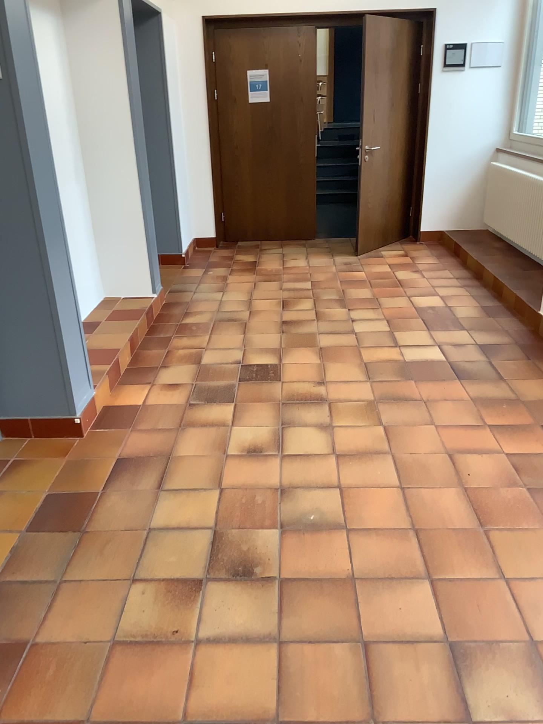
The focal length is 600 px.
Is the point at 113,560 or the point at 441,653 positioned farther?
the point at 113,560

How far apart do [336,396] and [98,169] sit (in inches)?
95.7

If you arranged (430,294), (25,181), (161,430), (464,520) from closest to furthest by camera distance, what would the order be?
1. (464,520)
2. (25,181)
3. (161,430)
4. (430,294)

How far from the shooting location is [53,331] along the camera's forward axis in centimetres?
274

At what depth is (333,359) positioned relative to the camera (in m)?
3.68

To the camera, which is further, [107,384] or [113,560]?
[107,384]

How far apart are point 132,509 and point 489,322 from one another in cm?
287

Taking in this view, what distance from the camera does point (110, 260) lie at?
4547 millimetres

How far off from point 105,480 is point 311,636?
118 cm

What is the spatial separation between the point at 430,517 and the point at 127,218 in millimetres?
3149

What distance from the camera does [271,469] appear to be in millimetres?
2629

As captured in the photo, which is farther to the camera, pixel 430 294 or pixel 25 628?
pixel 430 294

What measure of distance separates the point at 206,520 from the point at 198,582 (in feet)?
1.07

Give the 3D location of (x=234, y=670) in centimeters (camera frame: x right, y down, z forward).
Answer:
(-10, 89, 170)

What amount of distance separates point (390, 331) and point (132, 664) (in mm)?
2845

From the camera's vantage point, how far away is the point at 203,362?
3.69 metres

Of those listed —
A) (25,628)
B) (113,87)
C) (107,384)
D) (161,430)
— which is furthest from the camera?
(113,87)

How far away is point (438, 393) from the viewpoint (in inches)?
127

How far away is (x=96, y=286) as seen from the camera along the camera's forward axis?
4.45 meters

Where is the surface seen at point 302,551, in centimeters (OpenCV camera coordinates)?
(11, 70, 214)

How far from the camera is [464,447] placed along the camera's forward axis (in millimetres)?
2744

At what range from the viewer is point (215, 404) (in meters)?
3.19

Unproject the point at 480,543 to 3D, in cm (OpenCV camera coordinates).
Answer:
(75, 68, 215)
